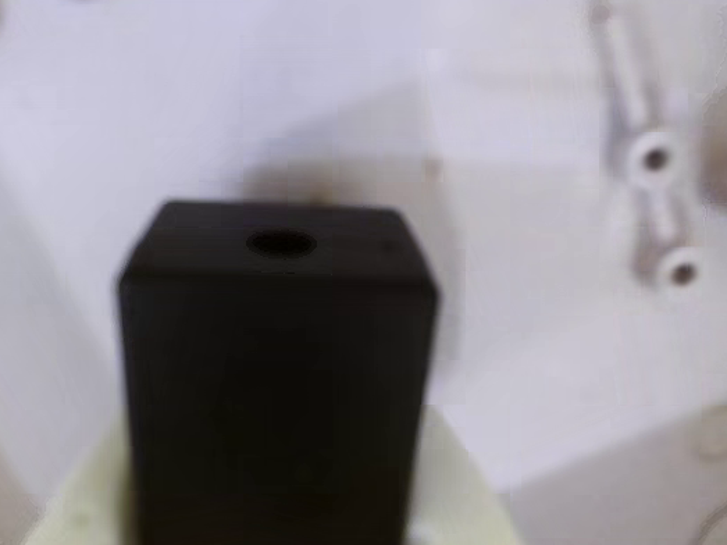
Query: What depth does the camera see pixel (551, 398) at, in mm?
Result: 106
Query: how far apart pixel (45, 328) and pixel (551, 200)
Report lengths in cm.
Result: 4.4
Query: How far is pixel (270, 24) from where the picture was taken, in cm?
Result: 9.3
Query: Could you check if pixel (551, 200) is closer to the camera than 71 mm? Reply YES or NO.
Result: NO
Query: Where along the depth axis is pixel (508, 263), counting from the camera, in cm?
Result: 10.1
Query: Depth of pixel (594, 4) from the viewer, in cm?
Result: 9.6
